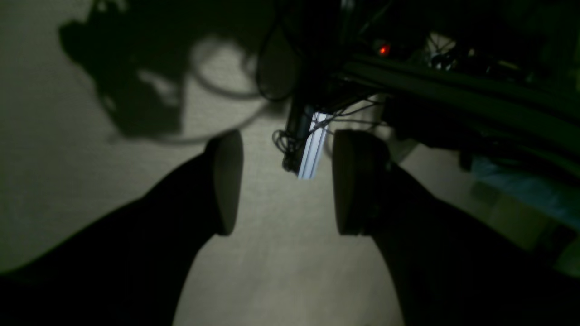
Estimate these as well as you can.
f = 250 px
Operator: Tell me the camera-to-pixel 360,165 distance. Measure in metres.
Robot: 0.082 m
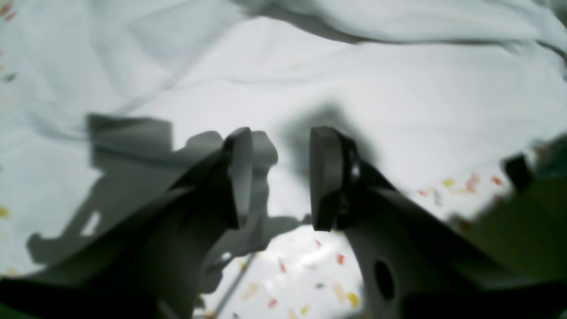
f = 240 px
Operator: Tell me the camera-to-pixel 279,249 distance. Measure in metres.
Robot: 0.170 m
